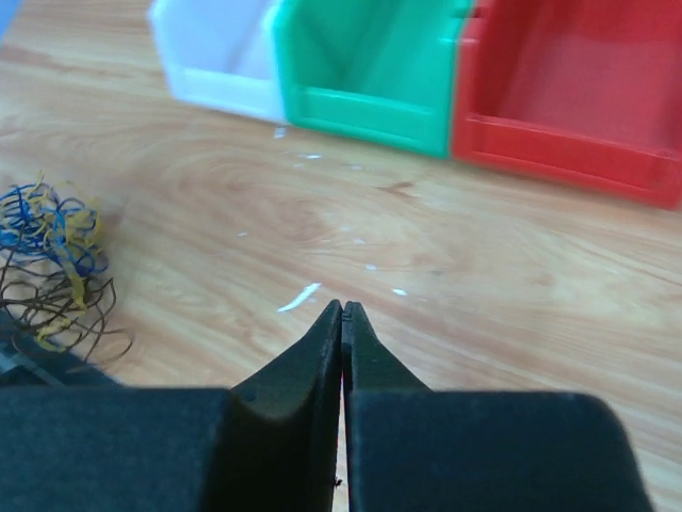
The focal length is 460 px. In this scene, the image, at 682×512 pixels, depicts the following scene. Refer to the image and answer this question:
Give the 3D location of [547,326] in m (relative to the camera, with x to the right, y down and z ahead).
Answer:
(0.114, 0.039, 0.246)

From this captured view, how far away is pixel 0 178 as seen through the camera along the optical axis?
504 millimetres

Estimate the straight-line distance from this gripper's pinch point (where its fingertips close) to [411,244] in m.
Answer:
0.15

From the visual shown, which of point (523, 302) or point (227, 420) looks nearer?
point (227, 420)

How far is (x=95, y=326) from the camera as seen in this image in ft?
1.27

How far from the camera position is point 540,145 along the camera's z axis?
233 millimetres

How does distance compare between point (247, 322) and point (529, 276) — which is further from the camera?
point (247, 322)

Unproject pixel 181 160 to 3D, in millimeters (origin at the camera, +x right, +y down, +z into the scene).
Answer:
(-135, -81, 397)

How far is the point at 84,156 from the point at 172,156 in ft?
0.37

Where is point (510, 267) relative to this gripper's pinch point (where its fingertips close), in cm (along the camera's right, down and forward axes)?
(9.7, -1.2, 11.3)

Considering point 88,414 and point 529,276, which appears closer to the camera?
point 88,414

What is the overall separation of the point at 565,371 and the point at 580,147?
116 millimetres

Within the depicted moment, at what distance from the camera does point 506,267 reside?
26.3cm

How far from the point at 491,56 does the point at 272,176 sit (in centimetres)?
17.9

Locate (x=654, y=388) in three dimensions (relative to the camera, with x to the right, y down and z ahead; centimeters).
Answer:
(15.6, 6.6, 21.8)

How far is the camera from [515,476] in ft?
0.10

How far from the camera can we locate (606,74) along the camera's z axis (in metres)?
0.27

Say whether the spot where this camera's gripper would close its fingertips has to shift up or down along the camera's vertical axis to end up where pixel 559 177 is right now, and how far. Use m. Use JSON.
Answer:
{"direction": "up", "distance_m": 0.060}

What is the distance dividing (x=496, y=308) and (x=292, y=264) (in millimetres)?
141

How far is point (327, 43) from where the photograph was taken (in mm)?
315

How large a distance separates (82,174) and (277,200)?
0.23 m

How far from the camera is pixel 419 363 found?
0.884ft

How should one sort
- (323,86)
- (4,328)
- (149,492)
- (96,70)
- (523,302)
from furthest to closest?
1. (96,70)
2. (4,328)
3. (323,86)
4. (523,302)
5. (149,492)

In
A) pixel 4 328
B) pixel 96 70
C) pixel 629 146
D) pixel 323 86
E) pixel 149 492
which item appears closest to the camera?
pixel 149 492

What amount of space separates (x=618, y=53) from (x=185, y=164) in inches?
12.93

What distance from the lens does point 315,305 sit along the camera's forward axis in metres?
0.31

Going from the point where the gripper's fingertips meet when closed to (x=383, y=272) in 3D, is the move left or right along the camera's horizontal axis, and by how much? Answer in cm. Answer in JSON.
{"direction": "right", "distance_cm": 2.6}
